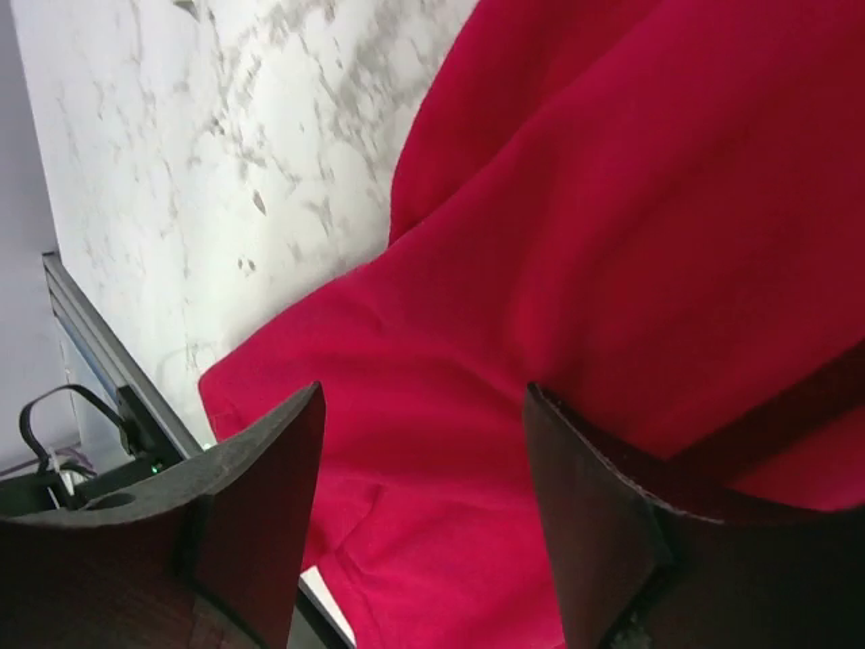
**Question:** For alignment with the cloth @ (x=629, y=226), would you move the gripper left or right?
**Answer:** Right.

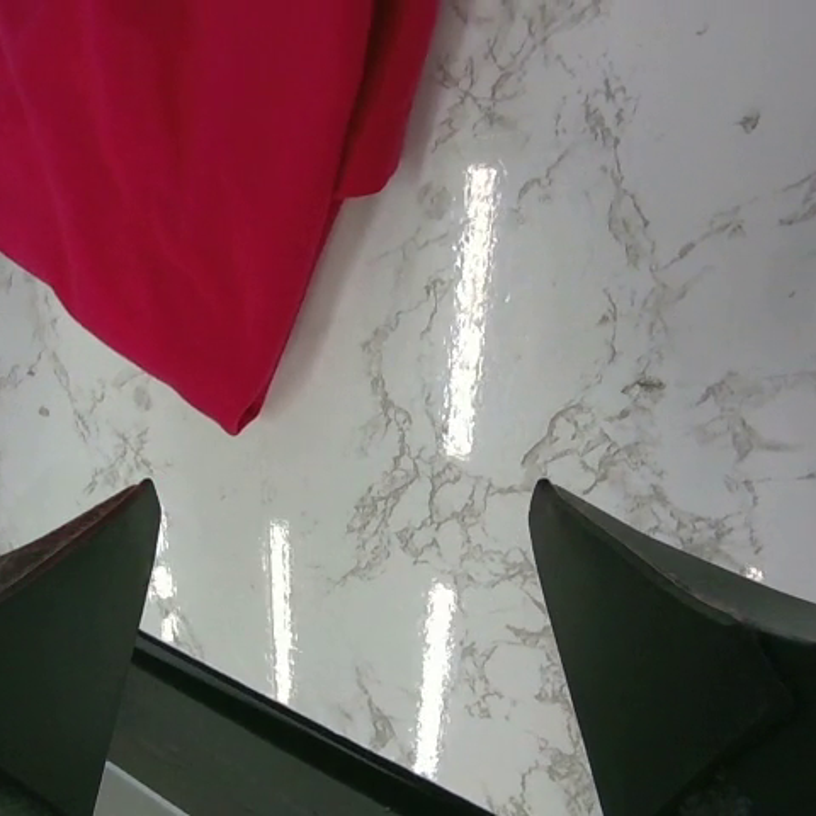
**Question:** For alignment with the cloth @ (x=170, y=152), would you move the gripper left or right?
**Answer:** Left.

